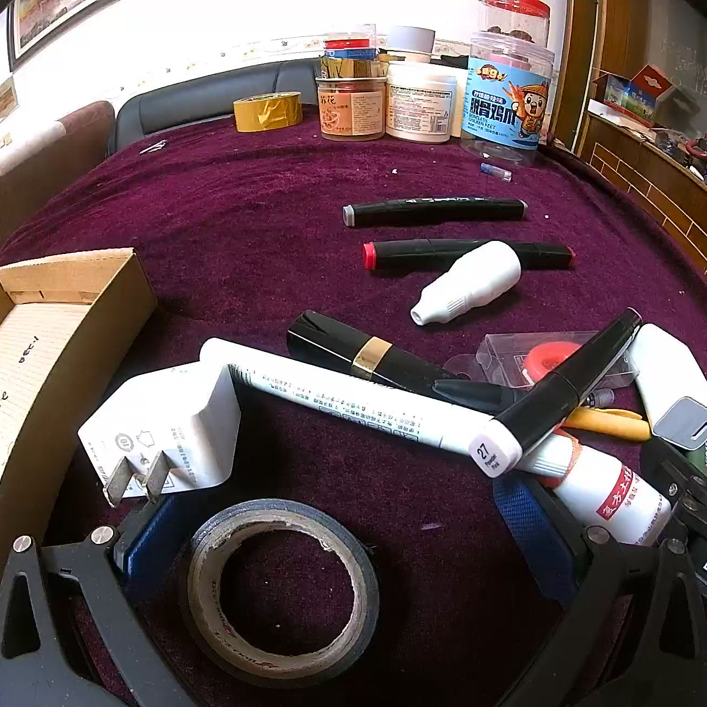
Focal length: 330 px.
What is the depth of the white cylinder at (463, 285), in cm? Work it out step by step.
Physical size: about 2.1 cm
Opposite edges: (451, 267), (477, 306)
Apparent size = sqrt((477 - 451)^2 + (306 - 267)^2) = 47 px
Depth = focal length * physical size / apparent size = 330 * 2.1 / 47 = 14.7 cm
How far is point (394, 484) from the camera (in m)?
0.109
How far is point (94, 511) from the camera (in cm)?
9.7
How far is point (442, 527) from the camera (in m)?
0.100
